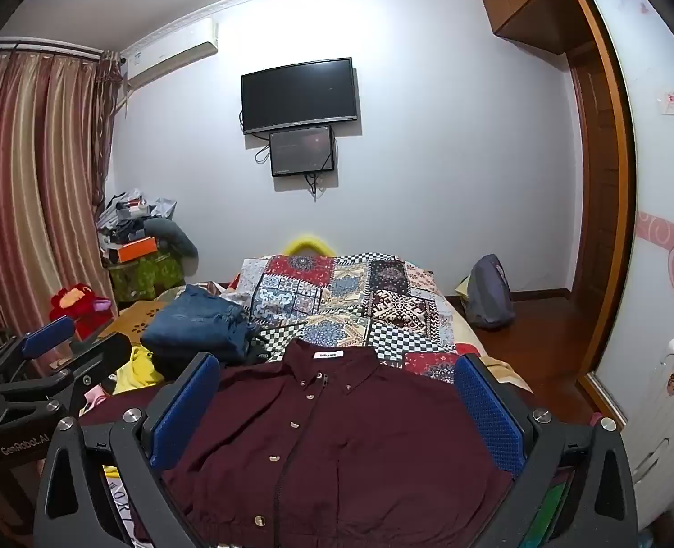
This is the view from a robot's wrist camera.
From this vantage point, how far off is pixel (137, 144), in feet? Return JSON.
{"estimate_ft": 5.3}

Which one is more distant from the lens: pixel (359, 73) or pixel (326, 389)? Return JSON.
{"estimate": "pixel (359, 73)"}

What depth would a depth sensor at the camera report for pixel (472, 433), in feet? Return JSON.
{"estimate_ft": 1.2}

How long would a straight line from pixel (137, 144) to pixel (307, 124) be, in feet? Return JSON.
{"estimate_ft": 4.6}

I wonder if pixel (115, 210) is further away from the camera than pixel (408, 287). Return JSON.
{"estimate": true}

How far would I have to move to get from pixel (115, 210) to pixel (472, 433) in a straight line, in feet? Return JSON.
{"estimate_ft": 7.5}

